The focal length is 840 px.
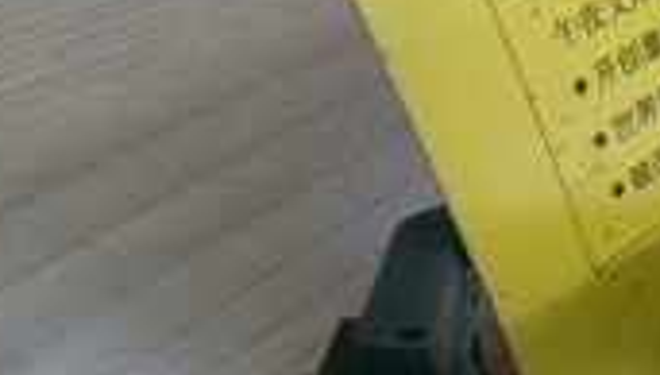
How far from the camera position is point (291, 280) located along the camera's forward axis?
5.62 inches

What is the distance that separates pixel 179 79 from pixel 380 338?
95 millimetres

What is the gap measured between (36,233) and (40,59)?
3.2 centimetres

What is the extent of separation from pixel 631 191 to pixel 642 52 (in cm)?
1.5

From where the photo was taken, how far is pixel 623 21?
0.274 feet

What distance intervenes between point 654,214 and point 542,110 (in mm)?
18

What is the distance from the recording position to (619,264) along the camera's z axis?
0.09 m

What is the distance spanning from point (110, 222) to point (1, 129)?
0.89 inches

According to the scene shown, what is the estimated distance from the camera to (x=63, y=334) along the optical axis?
13.2 cm

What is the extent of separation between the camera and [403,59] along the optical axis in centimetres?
8.1

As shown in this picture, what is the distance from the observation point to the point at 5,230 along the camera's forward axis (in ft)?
0.45

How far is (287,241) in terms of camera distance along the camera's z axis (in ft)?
0.48

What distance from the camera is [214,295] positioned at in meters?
0.14

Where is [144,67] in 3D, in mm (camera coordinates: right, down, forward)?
(-31, -21, 158)

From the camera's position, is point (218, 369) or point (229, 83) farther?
point (229, 83)

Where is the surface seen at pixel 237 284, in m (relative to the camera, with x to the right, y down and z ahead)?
(-0.014, 0.016, 0.141)

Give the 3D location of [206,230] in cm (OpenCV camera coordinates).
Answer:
(-1.9, 0.7, 14.5)

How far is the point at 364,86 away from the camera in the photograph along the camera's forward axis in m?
0.17

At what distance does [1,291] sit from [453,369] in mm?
80
